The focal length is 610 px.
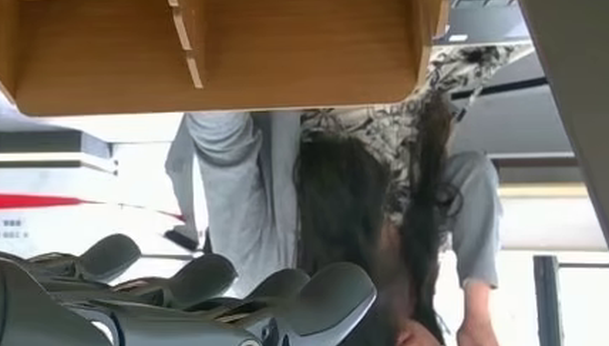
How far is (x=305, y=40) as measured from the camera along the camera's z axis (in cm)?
28.2

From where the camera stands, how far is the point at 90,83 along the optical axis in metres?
0.282

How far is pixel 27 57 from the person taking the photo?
11.20 inches

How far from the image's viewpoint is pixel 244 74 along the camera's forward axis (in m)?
0.280

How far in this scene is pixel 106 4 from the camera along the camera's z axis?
28.6 centimetres

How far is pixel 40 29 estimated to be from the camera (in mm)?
285

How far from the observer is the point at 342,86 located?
0.917ft
